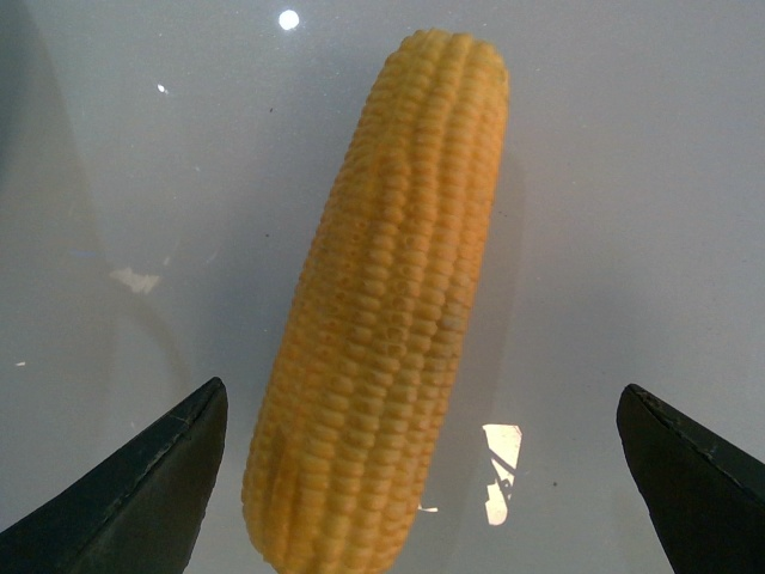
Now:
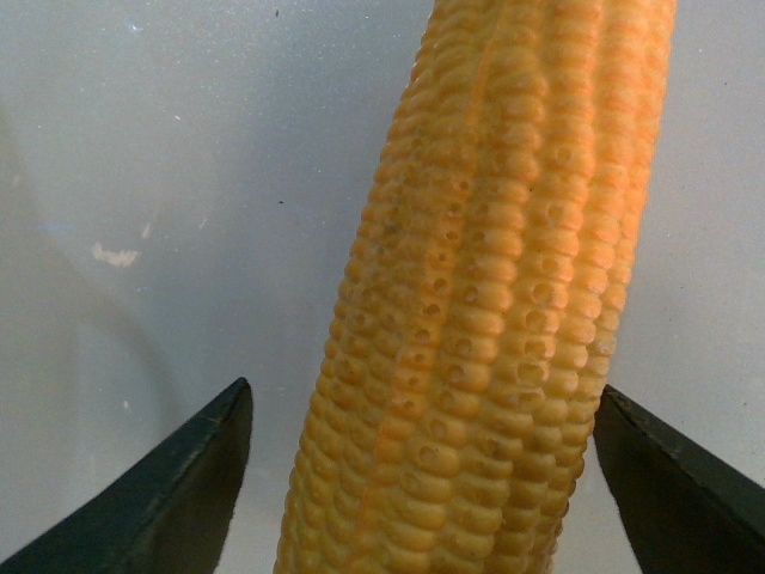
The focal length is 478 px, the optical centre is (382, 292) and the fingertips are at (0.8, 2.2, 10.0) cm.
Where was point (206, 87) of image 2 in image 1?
[221, 149]
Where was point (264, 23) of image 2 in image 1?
[263, 109]
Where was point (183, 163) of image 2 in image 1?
[201, 205]
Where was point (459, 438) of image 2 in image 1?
[353, 372]
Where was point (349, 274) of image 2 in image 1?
[301, 278]
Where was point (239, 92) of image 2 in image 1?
[243, 155]
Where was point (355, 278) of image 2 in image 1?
[303, 280]
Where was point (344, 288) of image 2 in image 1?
[297, 287]
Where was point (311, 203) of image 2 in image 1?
[287, 234]
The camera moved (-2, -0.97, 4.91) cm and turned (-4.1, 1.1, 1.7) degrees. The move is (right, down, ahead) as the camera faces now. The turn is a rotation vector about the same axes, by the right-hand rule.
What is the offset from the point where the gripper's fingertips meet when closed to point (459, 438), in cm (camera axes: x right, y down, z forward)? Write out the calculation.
Match in image 1: (353, 372)
Lens distortion: small
Without the rotation = (353, 372) rotated by (4.1, -1.1, -1.7) degrees = (346, 338)
Shift in x = 346 - 459 = -113 px
Pixels from centre = 346 - 382 = -36 px
Depth = (focal length · move right - pixels from centre · move ahead) / shift = (478 · (-2) - (-36) · 4.91) / (-113) = (-956 - (-176.76)) / (-113) = -779.24 / (-113) = 6.9 cm
Right of the camera = (x - centre x) · depth / focal length = (459 - 382) · 6.9 / 478 = 1.1 cm
Down from the camera = (y - centre y) · depth / focal length = (438 - 292) · 6.9 / 478 = 2.1 cm
Offset = (right, down, depth) - fingertips = (1.1, 2.1, 6.9) - (0.8, 2.2, 10.0) = (0.3, -0.1, -3.1) cm
Would closing now pinch that exact spot? maybe
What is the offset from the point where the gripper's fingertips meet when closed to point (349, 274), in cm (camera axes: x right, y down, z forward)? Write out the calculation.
Match in image 1: (301, 278)
Lens distortion: small
Without the rotation = (301, 278) rotated by (4.1, -1.1, -1.7) degrees = (290, 246)
Shift in x = 290 - 349 = -59 px
Pixels from centre = 290 - 382 = -92 px
Depth = (focal length · move right - pixels from centre · move ahead) / shift = (478 · (-2) - (-92) · 4.91) / (-59) = (-956 - (-451.72)) / (-59) = -504.28 / (-59) = 8.5 cm
Right of the camera = (x - centre x) · depth / focal length = (349 - 382) · 8.5 / 478 = -0.6 cm
Down from the camera = (y - centre y) · depth / focal length = (274 - 292) · 8.5 / 478 = -0.3 cm
Offset = (right, down, depth) - fingertips = (-0.6, -0.3, 8.5) - (0.8, 2.2, 10.0) = (-1.4, -2.5, -1.5) cm
Would closing now pinch that exact spot? no
